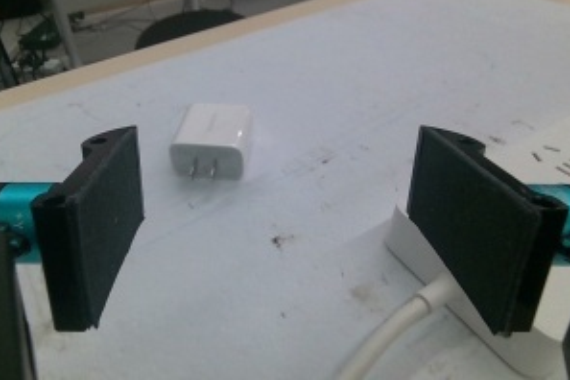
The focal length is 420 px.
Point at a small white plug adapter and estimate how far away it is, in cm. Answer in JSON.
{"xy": [210, 146], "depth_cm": 25.5}
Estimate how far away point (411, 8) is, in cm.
49.2
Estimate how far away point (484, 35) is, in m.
0.42
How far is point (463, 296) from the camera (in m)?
0.18
